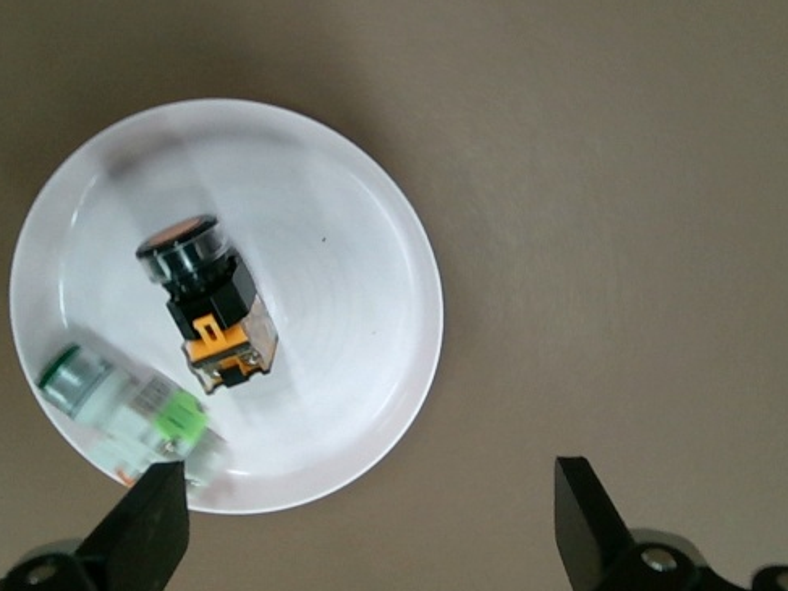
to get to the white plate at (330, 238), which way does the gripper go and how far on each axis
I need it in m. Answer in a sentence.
To touch the white plate at (330, 238), the robot must shift its gripper 0.024 metres left, 0.048 metres up and 0.122 metres forward.
